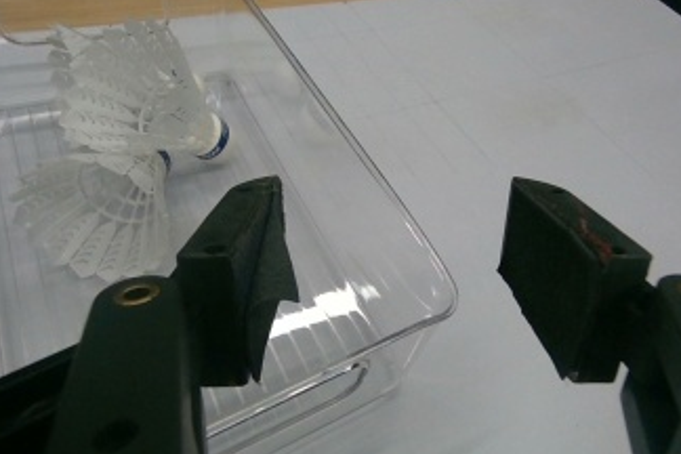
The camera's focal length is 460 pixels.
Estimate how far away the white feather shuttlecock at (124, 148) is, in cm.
21.7
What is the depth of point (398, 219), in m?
0.176
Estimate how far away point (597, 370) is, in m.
0.086
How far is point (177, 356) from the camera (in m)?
0.062
